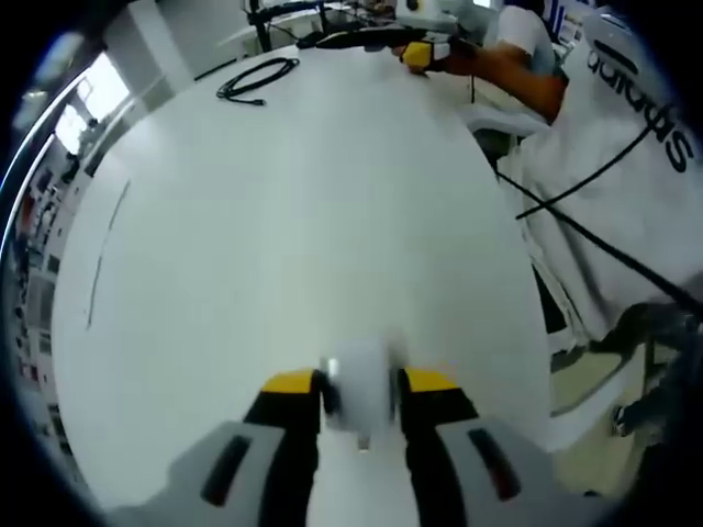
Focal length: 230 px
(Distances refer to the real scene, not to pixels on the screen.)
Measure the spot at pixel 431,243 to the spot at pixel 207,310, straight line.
It's about 185 mm.

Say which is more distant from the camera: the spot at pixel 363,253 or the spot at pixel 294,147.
The spot at pixel 294,147 is the more distant one.

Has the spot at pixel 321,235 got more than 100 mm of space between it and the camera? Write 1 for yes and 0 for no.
1

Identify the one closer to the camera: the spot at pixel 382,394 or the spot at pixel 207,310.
I'd say the spot at pixel 382,394.

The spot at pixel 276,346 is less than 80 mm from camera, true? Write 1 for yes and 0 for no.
0

